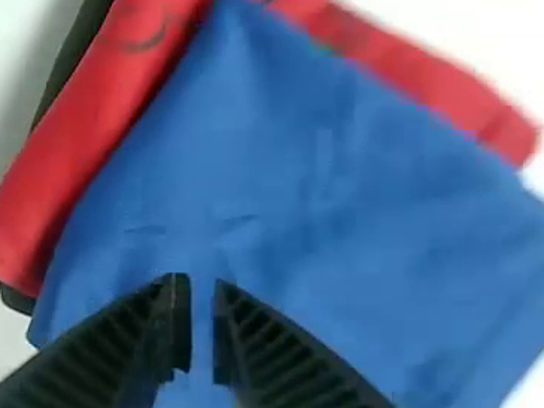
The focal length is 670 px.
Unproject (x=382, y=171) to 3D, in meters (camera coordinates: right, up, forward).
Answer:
(0.037, 0.011, 0.229)

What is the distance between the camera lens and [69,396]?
95mm

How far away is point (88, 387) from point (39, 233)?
11.5 centimetres

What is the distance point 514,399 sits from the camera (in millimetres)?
328

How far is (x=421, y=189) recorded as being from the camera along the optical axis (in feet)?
0.77

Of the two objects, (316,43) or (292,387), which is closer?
(292,387)

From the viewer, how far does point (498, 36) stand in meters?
0.32

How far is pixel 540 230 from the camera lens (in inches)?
9.82

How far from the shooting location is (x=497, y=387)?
0.25m

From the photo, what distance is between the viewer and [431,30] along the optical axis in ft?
1.02

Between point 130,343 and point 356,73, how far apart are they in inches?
5.58

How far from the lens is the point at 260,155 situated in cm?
21.7

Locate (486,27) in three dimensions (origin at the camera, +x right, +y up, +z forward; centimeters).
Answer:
(9.9, 8.2, 32.1)

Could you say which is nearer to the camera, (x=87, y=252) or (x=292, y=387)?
(x=292, y=387)

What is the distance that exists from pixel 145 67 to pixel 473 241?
0.421 ft

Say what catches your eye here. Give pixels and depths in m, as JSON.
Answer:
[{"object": "folded black shirt", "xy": [96, 9], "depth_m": 0.233}, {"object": "folded red shirt", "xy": [111, 97], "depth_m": 0.211}, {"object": "folded blue shirt", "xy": [362, 231], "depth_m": 0.228}]

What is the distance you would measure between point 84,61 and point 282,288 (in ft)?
0.32
